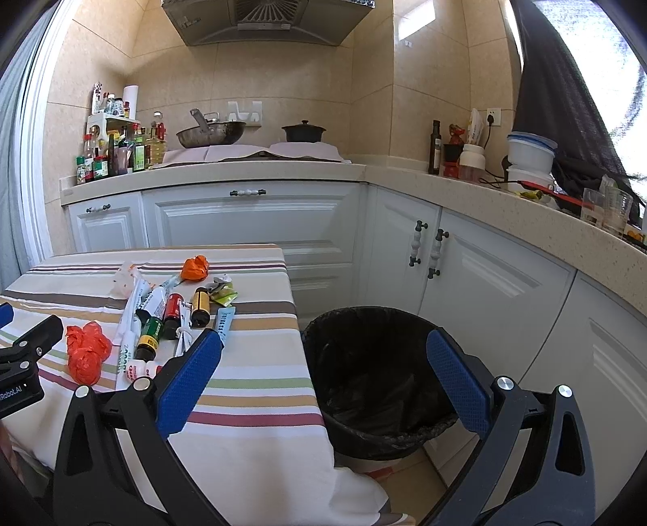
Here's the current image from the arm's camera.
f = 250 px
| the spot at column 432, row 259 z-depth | 0.523 metres. |
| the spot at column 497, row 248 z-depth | 0.367 metres. |
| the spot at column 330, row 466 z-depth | 0.134 metres. |
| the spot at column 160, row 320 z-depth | 0.245 metres. |
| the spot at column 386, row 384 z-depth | 0.435 metres. |
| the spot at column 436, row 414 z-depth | 0.329 metres. |
